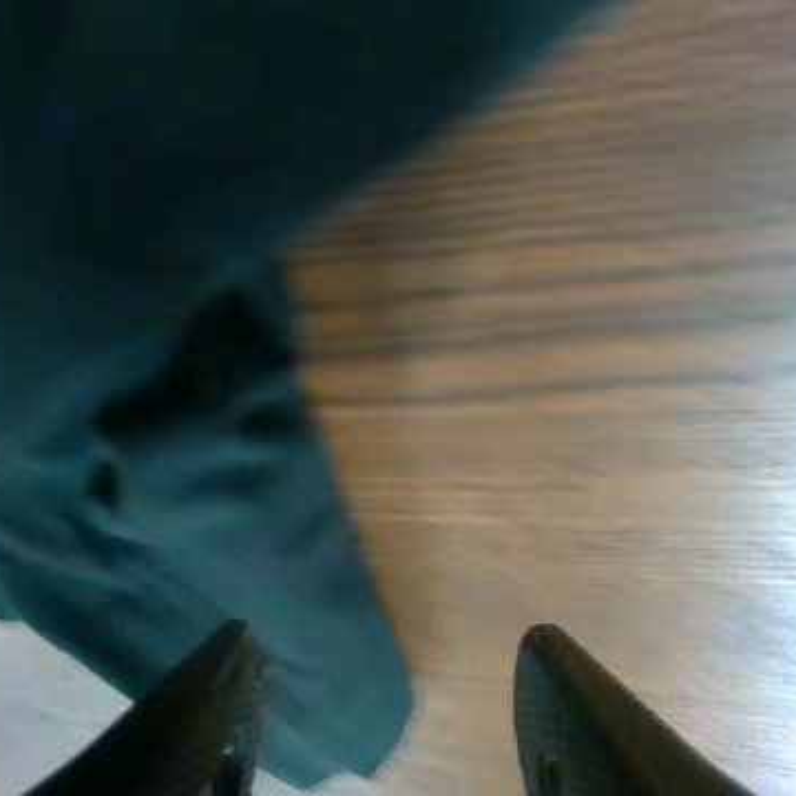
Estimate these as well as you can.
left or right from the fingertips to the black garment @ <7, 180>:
Left.
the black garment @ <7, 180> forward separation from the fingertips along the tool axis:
7cm.
